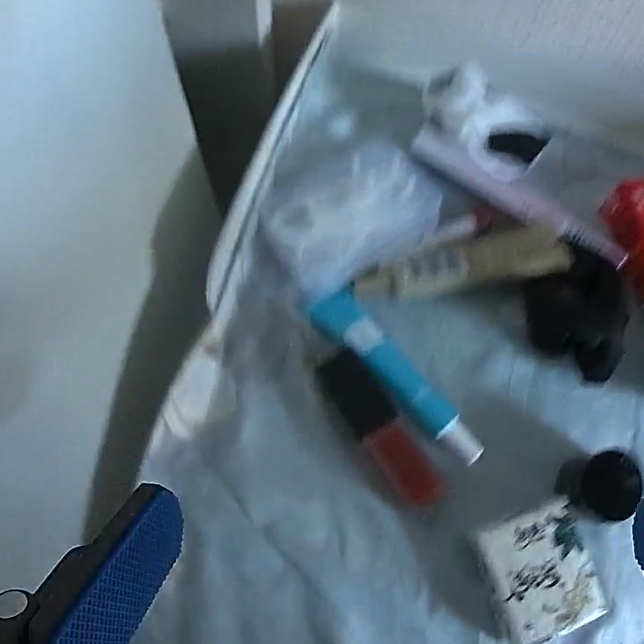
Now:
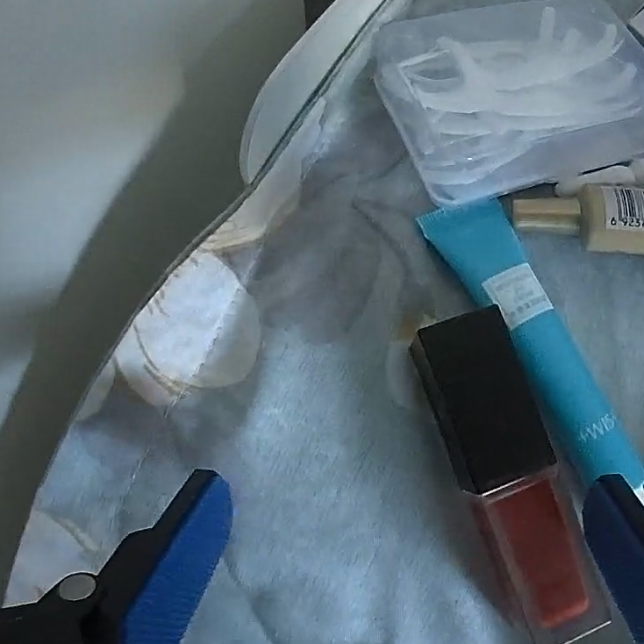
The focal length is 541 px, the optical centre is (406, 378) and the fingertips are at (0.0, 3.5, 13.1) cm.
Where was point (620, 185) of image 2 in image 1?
[413, 258]
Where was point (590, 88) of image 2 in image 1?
[388, 202]
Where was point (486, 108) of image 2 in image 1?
[328, 234]
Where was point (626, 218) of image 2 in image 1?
[416, 279]
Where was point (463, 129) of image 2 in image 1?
[318, 250]
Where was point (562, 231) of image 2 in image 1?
[382, 295]
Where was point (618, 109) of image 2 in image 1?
[407, 210]
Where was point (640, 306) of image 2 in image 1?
[442, 322]
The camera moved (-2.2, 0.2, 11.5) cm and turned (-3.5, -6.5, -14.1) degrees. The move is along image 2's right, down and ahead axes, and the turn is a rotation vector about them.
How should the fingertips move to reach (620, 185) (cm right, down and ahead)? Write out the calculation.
Match in image 1: (413, 258)
Lens distortion: too large to triangulate
Estimated depth ≈ 15.5 cm
Right of the camera ≈ 6.8 cm
Down from the camera ≈ -6.2 cm
Offset = (right, down, depth) − fingertips = (6.8, -6.2, 15.5) − (0.0, 3.5, 13.1) = (6.8, -9.7, 2.4) cm
Between the fingers? no
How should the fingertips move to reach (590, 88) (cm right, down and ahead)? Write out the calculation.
Match in image 1: (388, 202)
Lens distortion: too large to triangulate
Estimated depth ≈ 16.1 cm
Right of the camera ≈ 6.4 cm
Down from the camera ≈ -10.1 cm
Offset = (right, down, depth) − fingertips = (6.4, -10.1, 16.1) − (0.0, 3.5, 13.1) = (6.4, -13.6, 3.0) cm
Between the fingers? no
